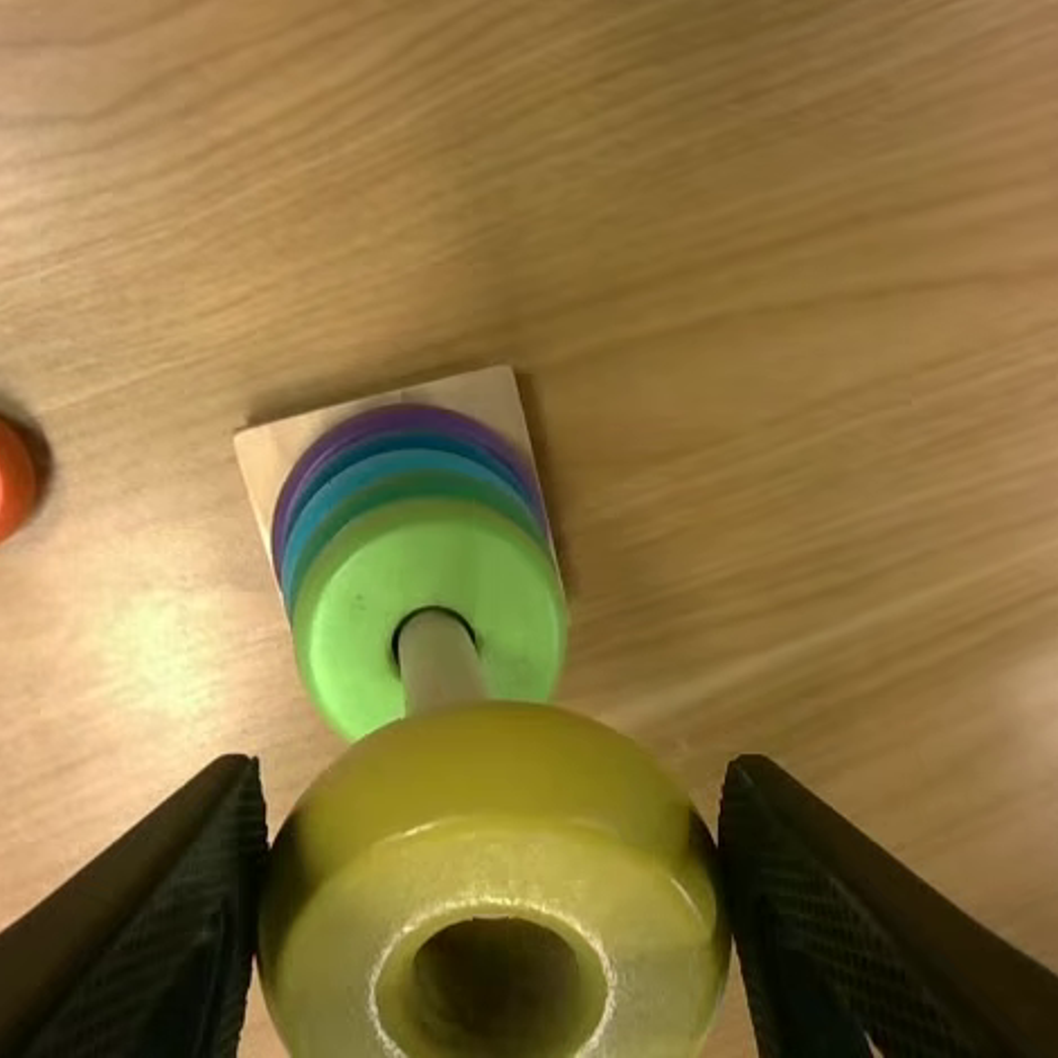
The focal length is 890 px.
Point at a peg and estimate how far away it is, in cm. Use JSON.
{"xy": [444, 669], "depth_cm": 14.2}
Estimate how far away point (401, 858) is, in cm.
7.8
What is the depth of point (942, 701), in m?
0.319
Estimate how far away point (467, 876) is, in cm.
7.9
